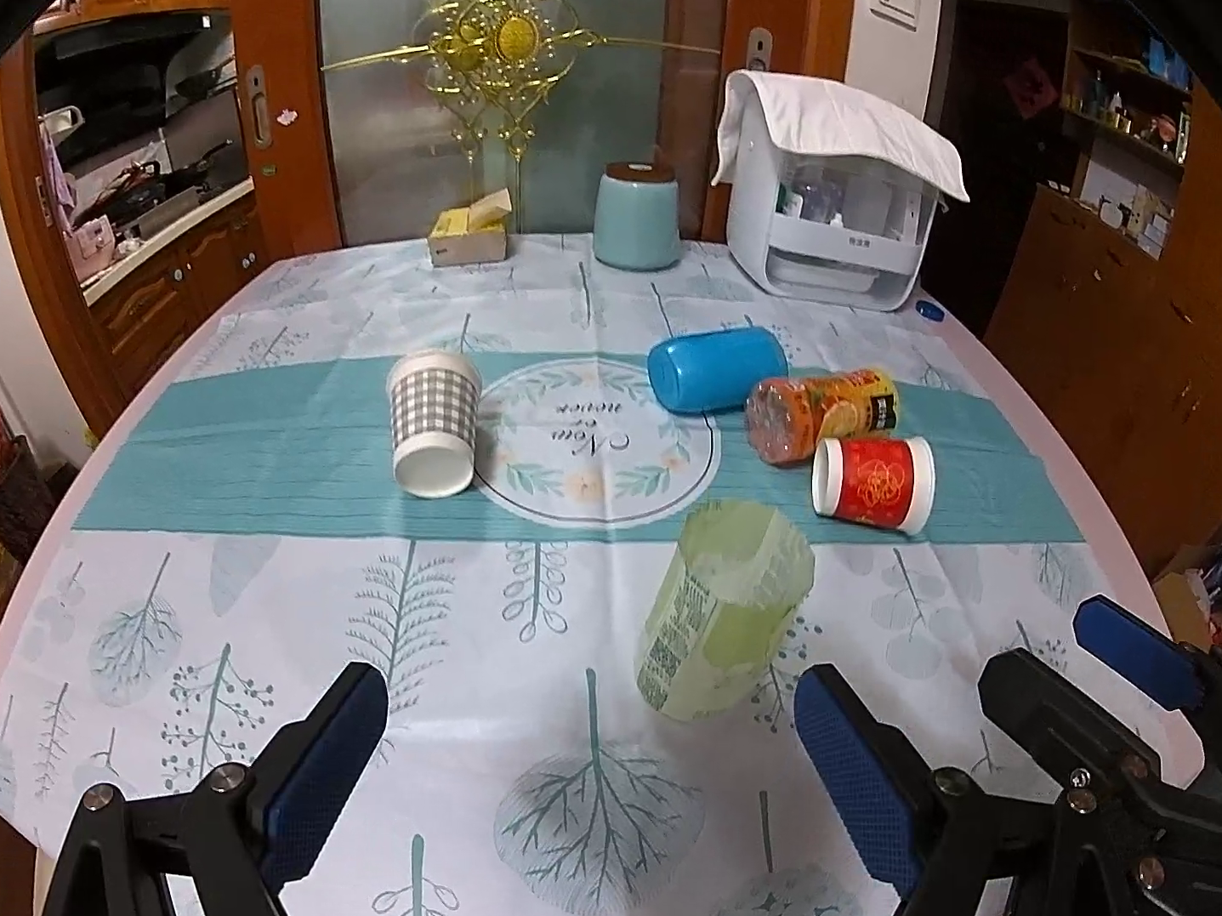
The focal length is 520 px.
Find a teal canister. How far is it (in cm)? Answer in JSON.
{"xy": [635, 218], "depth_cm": 56.0}
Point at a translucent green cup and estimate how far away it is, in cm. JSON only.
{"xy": [720, 613], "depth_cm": 18.3}
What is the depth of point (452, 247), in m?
0.600
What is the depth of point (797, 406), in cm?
33.9
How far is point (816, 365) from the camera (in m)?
0.486
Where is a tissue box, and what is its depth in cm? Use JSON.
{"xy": [469, 235], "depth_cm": 59.2}
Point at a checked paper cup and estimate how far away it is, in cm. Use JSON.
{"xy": [431, 435], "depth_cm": 31.1}
